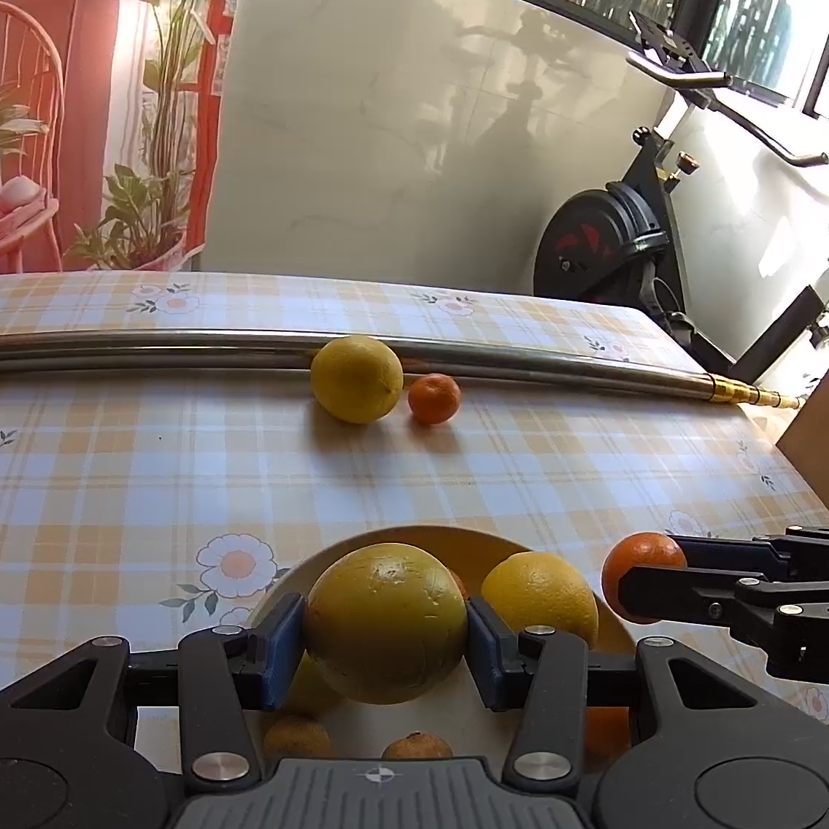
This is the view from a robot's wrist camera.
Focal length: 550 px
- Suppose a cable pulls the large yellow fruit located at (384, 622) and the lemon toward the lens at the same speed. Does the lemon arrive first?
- No.
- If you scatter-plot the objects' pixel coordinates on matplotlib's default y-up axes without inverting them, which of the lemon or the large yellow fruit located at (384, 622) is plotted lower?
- The lemon.
